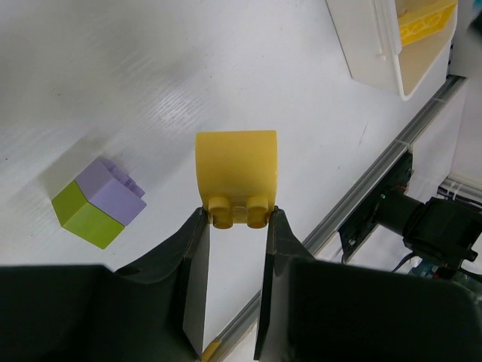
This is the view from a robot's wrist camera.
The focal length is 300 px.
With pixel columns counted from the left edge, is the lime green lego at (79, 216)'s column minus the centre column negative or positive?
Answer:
Negative
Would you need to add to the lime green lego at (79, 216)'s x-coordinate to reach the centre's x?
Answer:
Yes
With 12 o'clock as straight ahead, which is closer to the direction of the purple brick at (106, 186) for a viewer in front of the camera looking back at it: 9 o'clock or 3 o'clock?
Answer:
3 o'clock
